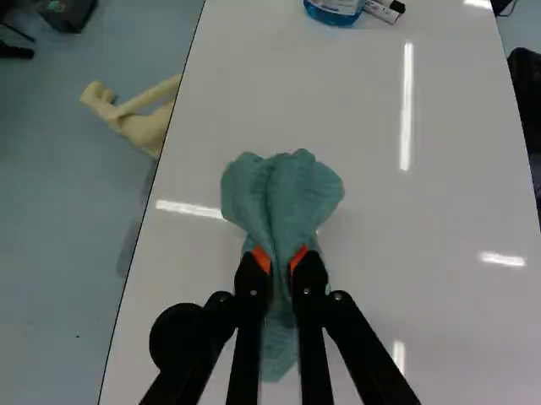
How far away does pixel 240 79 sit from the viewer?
1.175 feet

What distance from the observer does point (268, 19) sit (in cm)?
39.0

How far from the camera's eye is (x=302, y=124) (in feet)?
1.109

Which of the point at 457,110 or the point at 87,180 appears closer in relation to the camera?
the point at 457,110

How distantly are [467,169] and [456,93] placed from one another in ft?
0.487

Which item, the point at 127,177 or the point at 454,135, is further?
the point at 127,177

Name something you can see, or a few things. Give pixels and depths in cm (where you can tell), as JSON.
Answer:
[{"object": "towel", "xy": [283, 198]}, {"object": "table", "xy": [423, 229], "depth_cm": 29.7}, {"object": "marker", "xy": [385, 11], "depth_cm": 37.8}]

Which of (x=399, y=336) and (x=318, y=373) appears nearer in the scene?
(x=318, y=373)

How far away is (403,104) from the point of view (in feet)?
1.139

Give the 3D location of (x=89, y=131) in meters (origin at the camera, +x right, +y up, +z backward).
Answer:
(-1.151, 0.484, -1.201)

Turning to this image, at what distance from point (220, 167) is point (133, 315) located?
0.797ft

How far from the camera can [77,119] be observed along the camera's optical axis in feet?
4.011

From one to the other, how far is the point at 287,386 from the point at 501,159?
46.9 centimetres

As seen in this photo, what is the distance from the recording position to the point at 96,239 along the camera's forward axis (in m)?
1.054

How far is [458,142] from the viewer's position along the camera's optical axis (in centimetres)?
32.8

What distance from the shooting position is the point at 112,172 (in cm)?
113.7

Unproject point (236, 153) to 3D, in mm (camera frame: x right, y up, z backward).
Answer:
(-67, 93, -326)

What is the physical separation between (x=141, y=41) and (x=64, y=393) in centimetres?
209.3
